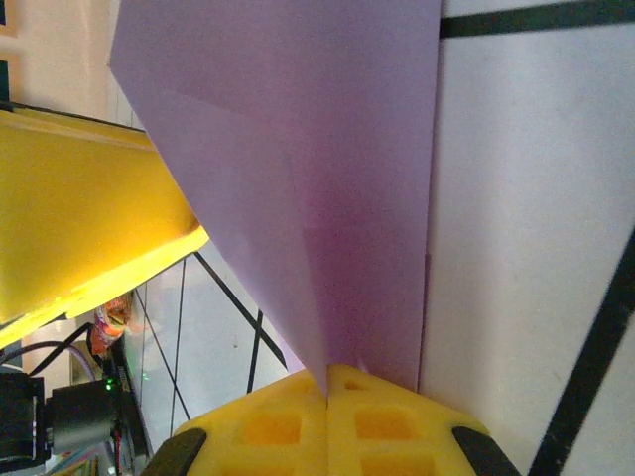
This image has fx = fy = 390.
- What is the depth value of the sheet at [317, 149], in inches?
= 3.5
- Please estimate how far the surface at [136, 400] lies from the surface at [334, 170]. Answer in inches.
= 15.3
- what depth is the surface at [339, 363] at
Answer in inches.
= 3.9
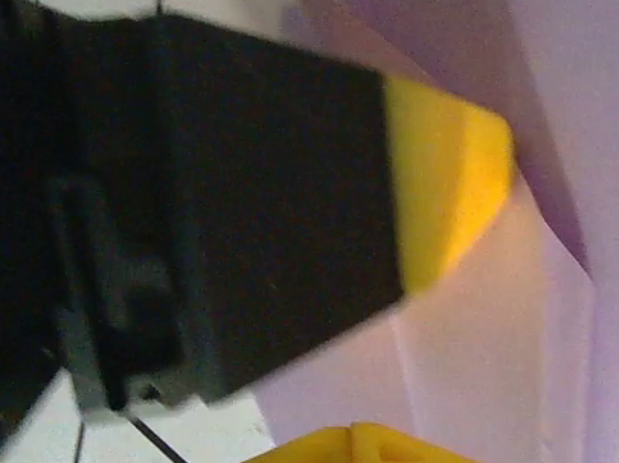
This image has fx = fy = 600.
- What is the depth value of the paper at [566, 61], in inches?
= 4.5
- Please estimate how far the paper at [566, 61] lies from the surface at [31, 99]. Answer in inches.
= 3.7
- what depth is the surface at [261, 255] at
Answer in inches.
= 3.5
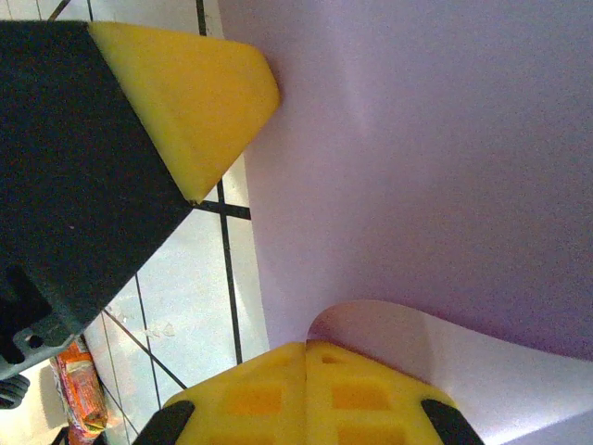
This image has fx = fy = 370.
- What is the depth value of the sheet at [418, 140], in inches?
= 2.7
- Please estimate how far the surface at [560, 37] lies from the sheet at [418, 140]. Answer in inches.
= 1.0
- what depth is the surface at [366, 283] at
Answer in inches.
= 3.3
